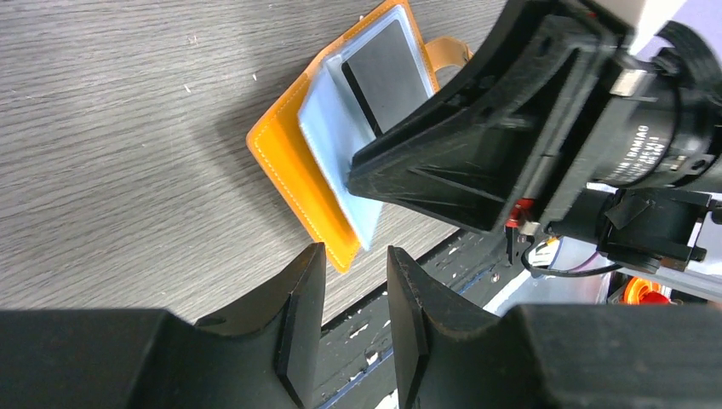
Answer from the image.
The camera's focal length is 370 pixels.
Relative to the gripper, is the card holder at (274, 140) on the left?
yes
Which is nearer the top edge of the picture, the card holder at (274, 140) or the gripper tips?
the card holder at (274, 140)
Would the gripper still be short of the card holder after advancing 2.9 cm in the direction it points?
yes
